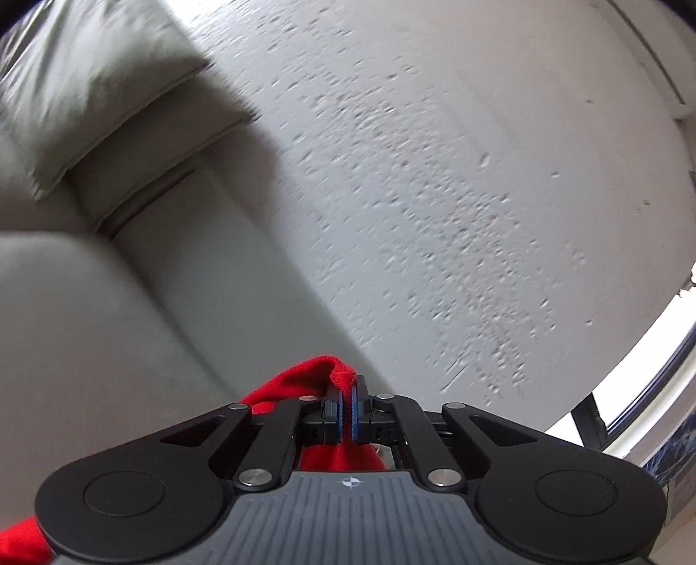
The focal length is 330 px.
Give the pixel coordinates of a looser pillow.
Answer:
(87,78)

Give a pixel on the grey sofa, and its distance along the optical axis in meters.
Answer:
(87,304), 0.391 meters

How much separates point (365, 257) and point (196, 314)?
0.413m

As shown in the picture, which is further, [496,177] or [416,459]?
[496,177]

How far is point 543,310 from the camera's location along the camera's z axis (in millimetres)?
791

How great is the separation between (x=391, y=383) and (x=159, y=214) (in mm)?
711

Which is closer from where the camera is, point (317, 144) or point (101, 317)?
point (101, 317)

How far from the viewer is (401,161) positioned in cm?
73.4

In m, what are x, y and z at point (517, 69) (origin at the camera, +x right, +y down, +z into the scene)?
(0.482, -0.690, 0.662)

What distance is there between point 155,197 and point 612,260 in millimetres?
1270

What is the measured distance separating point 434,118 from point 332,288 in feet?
1.689

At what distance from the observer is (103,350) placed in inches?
14.84

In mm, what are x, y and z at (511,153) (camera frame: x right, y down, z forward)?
(421, -404, 717)

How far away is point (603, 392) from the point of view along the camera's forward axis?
3.090 feet

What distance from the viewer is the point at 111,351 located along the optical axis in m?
0.390

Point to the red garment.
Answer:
(300, 387)

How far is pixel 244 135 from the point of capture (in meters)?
0.723

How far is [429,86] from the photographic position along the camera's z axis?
0.692 metres

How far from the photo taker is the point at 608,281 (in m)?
0.769

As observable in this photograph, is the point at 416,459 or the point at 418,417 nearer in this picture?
the point at 416,459
